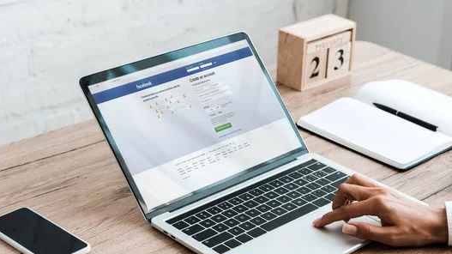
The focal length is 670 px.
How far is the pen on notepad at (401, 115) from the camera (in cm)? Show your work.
Endpoints: (372, 103), (436, 129)
Physical size: about 15.6 cm
Size in pixels = sqrt((436 - 372)^2 + (129 - 103)^2) = 69 px
Depth = focal length * physical size / size in pixels = 670 * 15.6 / 69 = 151.5 cm
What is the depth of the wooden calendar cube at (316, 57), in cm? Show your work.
Endpoints: (277, 52), (352, 52)
Physical size: about 19.1 cm
Size in pixels = 352 - 277 = 75 px
Depth = focal length * physical size / size in pixels = 670 * 19.1 / 75 = 170.6 cm
